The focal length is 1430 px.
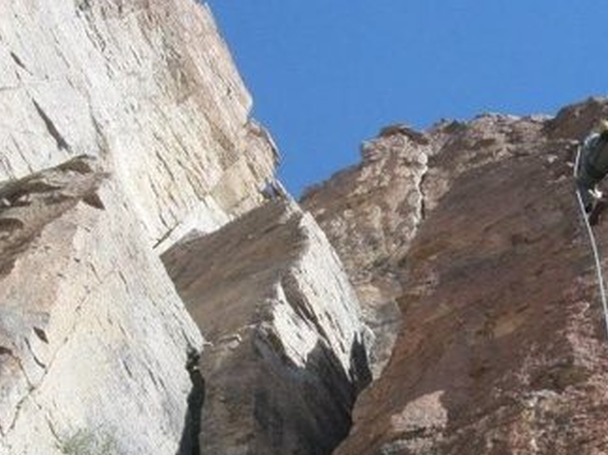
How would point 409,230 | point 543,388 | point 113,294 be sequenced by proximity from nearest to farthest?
point 543,388 → point 113,294 → point 409,230

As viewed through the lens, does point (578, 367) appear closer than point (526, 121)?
Yes

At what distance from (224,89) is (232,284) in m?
12.0

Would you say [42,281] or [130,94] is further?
[130,94]

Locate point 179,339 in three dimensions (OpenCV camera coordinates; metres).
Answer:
(-0.96, 0.87, 11.17)

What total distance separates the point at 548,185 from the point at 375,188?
791 centimetres

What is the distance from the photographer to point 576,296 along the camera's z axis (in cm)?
941

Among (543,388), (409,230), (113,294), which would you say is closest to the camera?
(543,388)

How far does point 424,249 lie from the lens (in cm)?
1211

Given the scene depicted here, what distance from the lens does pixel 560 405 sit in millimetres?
8141

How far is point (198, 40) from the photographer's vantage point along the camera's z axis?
24.9m

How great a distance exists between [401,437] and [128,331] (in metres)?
2.51

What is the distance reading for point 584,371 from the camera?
840cm

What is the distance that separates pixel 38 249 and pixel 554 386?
384cm

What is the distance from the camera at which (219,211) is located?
871 inches

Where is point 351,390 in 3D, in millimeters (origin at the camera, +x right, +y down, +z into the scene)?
(409, 1420, 12446)

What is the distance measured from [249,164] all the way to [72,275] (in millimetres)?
14183

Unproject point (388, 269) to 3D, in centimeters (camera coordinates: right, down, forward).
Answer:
(100, 50, 1698)

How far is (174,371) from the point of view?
10.7 meters

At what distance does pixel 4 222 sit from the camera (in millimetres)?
11229

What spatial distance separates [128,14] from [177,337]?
1208 centimetres

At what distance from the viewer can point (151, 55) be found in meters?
22.5

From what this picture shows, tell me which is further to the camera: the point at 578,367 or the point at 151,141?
the point at 151,141
